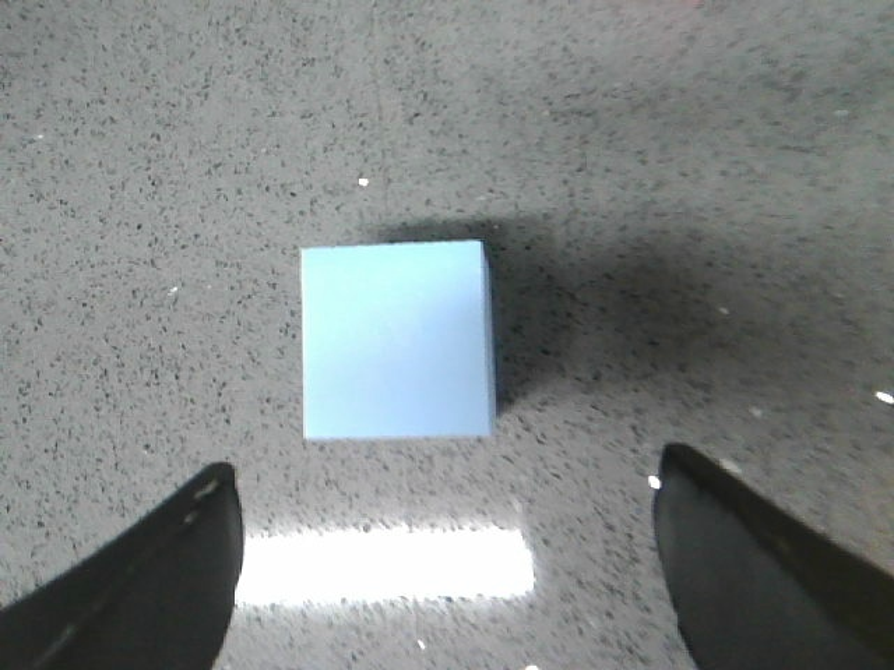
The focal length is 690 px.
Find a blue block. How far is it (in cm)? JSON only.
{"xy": [396, 314], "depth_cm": 22.1}
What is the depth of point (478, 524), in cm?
26.9
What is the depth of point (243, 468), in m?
0.283
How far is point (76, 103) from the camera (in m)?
0.308
